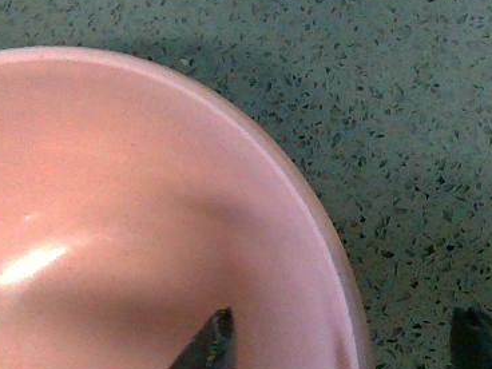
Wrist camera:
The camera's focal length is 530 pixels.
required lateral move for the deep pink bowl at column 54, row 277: left
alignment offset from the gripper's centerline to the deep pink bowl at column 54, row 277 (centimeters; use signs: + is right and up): (-7.4, -2.7)
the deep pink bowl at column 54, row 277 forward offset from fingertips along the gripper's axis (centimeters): 4.7
